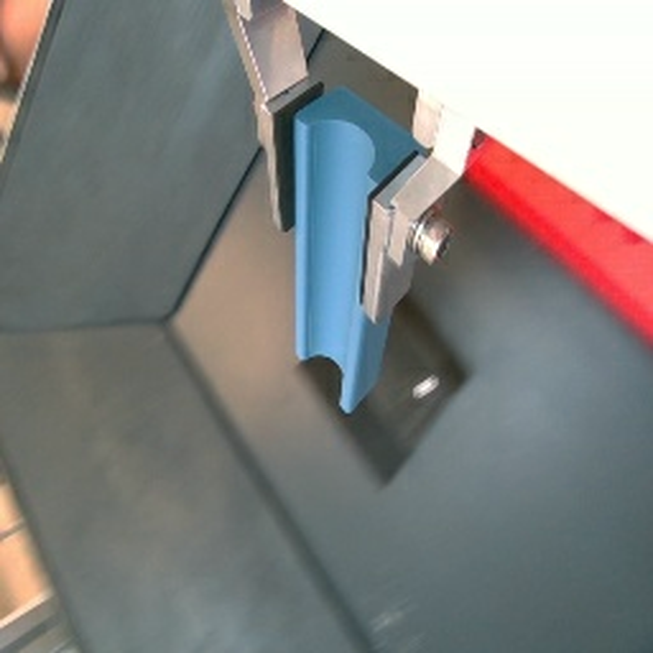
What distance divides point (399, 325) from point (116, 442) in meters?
0.327

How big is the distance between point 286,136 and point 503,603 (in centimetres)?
36.3

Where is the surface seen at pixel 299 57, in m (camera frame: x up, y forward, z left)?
(0.064, 0.126, 0.006)

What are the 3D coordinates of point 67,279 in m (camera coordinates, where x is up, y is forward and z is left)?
(0.042, 0.467, 0.298)

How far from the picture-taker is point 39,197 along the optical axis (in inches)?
16.82

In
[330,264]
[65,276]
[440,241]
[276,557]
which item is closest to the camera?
[440,241]

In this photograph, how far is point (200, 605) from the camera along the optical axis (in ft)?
1.293

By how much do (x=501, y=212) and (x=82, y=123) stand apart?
41.5cm

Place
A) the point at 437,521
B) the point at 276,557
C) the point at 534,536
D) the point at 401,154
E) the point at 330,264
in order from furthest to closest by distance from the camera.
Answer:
the point at 276,557 → the point at 437,521 → the point at 534,536 → the point at 330,264 → the point at 401,154

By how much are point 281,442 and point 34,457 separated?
0.268 m

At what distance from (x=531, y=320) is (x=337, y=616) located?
0.947 ft

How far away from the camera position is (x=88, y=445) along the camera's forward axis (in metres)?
0.439

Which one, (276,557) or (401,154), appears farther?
(276,557)

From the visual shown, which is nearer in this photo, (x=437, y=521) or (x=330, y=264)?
(x=330, y=264)

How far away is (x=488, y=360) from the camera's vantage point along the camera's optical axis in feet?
1.156

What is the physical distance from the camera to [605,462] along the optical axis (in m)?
0.316

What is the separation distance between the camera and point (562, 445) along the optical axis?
329 mm

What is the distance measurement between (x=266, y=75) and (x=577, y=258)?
25.6 cm

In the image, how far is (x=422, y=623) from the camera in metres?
0.382

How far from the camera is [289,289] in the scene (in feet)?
1.429

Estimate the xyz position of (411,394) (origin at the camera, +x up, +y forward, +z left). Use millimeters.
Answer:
(-48, 375, -87)

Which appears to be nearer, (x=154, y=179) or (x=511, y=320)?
(x=511, y=320)

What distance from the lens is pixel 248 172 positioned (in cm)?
45.5
